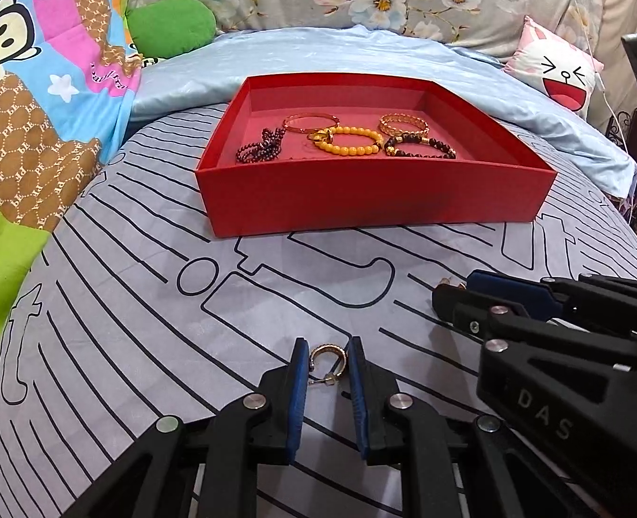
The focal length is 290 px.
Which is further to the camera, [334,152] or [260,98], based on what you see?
[260,98]

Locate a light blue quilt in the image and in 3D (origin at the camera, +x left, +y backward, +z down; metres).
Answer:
[327,54], at (-0.014, -0.473, -0.406)

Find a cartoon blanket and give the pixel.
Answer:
(44,97)

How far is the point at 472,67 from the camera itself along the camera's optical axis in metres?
0.653

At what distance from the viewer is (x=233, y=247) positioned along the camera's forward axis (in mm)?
170

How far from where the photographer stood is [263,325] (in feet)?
0.444

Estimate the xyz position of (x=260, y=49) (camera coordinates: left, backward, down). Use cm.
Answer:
(13.9, -54.6, -49.6)

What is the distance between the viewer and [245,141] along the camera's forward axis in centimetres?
26.5

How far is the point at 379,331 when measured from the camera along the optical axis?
13.3 centimetres

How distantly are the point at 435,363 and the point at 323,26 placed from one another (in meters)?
1.186

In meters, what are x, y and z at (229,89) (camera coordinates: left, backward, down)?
(0.122, -0.335, -0.232)

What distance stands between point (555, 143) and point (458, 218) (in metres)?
0.462

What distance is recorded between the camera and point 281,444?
6.1 centimetres

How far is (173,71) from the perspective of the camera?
0.430 meters

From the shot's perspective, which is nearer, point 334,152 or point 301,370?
point 301,370

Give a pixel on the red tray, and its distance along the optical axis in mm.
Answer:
(374,196), 160 mm

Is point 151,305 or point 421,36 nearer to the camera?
point 151,305

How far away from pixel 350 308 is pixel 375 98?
0.991 feet

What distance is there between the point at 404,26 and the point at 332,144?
3.469 ft

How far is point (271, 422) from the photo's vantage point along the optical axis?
69 mm
